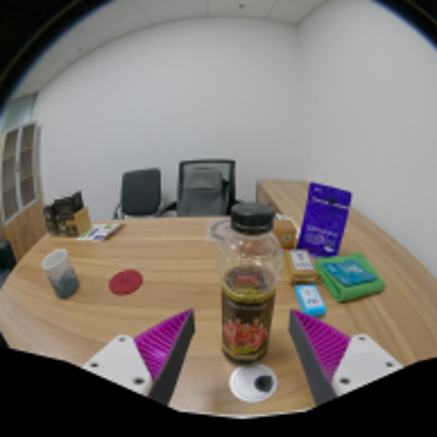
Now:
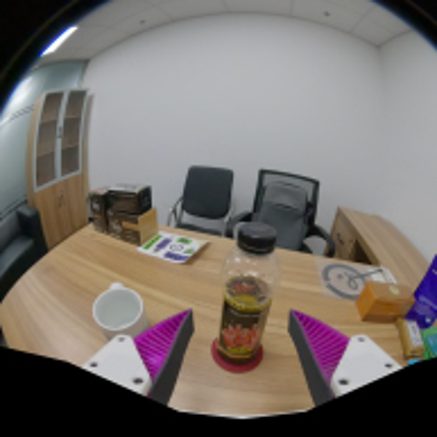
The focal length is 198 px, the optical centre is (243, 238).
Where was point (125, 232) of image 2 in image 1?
[68, 229]
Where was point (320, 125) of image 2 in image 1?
[233, 111]
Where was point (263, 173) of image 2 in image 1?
[183, 164]
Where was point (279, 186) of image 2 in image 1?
[196, 172]
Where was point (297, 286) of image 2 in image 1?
[185, 238]
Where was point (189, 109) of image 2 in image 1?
[118, 123]
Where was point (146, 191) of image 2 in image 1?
[77, 194]
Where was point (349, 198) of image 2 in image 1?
[273, 171]
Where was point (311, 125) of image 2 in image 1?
[225, 113]
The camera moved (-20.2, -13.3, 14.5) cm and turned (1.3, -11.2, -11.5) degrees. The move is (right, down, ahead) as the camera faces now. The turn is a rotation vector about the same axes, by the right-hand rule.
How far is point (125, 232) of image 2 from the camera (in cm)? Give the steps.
Same point in image 1: (68, 229)
Lens distortion: too large to triangulate
Depth ≈ 54.1 cm
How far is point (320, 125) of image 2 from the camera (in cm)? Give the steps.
Same point in image 1: (233, 111)
Lens distortion: too large to triangulate
Depth ≈ 134.3 cm
